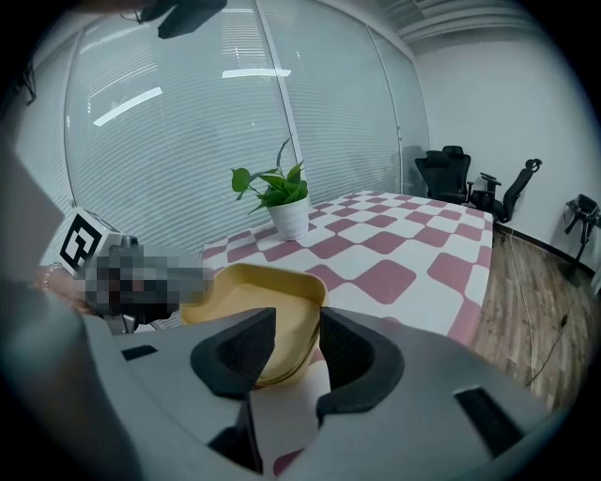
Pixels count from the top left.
Distance (the surface at [362, 158], the surface at [391, 300]): 97 cm
the surface at [259, 231]-the surface at [322, 205] closer to camera: the surface at [259, 231]
the surface at [307, 220] depth value: 35 cm
the surface at [204, 137] camera range: 44 cm
line length the surface at [270, 230] to the surface at [307, 220]: 15 cm
dist the surface at [204, 137] to the surface at [322, 205]: 57 cm
the surface at [270, 230] distance from lens: 45 cm
